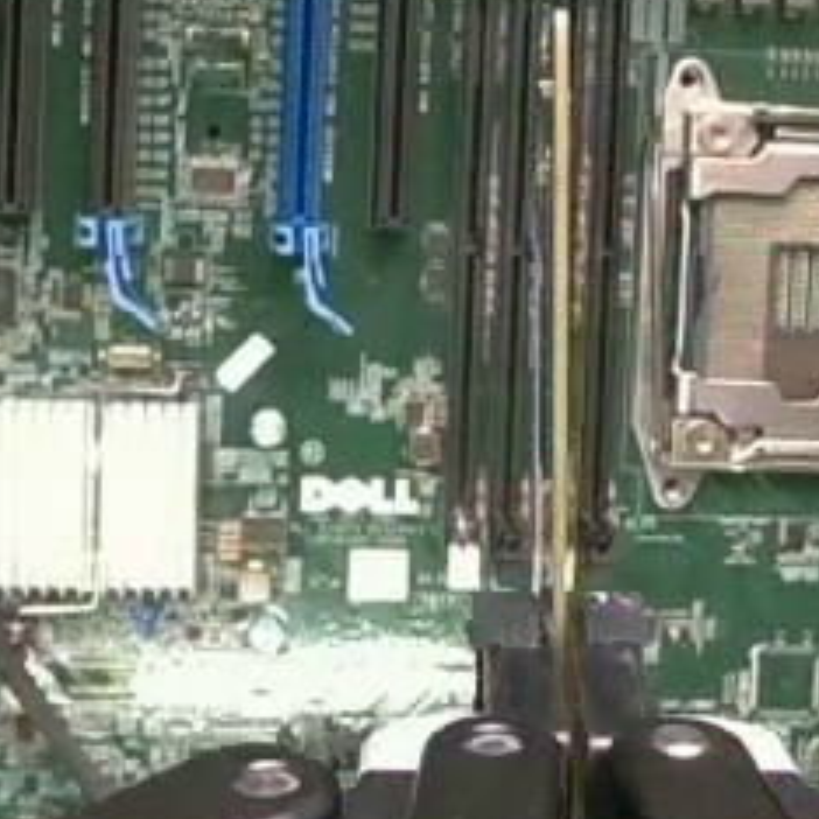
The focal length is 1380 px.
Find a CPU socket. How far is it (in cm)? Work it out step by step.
Position in the image: (799, 225)
Endpoints: (792, 472), (805, 111)
Span in the image = sqrt((805 - 792)^2 + (472 - 111)^2) = 361 px
Physical span ≈ 8.3 cm
Depth = focal length * physical span / span in the image = 1380 * 8.3 / 361 = 31.7 cm
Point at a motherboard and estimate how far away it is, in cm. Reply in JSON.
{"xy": [488, 166], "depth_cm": 31.1}
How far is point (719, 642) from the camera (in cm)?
32.3
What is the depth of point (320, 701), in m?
0.312
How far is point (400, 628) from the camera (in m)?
0.314
